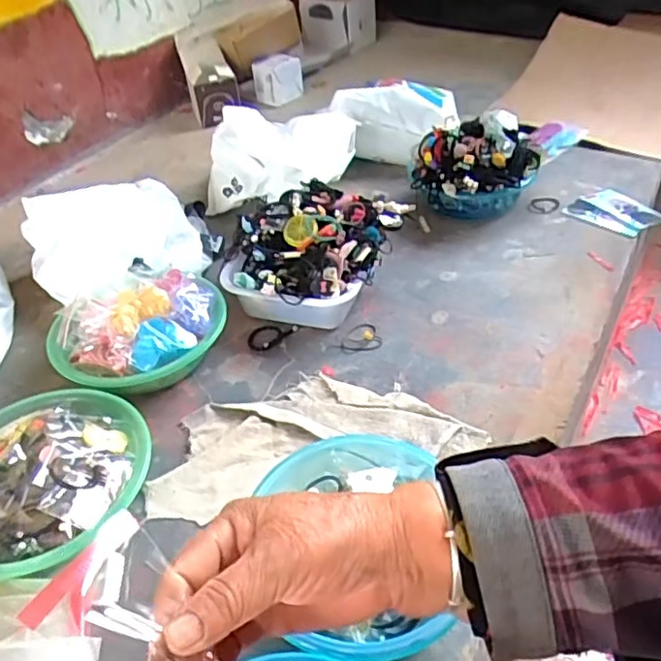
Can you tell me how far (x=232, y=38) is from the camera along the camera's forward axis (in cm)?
163.4

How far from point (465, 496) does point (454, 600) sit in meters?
0.047

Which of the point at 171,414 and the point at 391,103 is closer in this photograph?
the point at 171,414

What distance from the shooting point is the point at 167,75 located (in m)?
1.754

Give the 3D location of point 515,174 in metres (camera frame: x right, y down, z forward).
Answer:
(0.320, -0.270, 1.076)

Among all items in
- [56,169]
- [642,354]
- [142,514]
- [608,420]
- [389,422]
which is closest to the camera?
[142,514]

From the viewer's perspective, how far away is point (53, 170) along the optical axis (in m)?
1.455

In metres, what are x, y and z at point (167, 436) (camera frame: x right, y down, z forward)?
(-0.207, 0.135, 0.788)

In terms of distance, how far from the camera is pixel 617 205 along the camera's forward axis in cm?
110.2

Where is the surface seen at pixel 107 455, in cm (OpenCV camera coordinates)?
(-24.6, 13.7, 68.5)

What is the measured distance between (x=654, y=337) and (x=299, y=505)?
3.450ft

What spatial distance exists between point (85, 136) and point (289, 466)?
1.188 meters

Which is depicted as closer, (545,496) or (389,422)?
(545,496)

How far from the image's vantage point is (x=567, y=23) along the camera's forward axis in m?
1.468

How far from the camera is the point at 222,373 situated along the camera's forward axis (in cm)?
87.6

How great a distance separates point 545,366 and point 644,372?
35.4 centimetres

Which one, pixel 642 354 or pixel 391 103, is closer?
pixel 642 354

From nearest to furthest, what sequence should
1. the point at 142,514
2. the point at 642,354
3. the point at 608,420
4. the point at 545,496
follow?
the point at 545,496, the point at 142,514, the point at 608,420, the point at 642,354

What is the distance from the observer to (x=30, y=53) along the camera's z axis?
136.6 centimetres

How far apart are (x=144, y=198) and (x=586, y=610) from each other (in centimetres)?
103.2

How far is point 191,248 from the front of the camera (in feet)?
3.568

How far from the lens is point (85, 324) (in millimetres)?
846

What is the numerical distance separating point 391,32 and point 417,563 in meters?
2.271
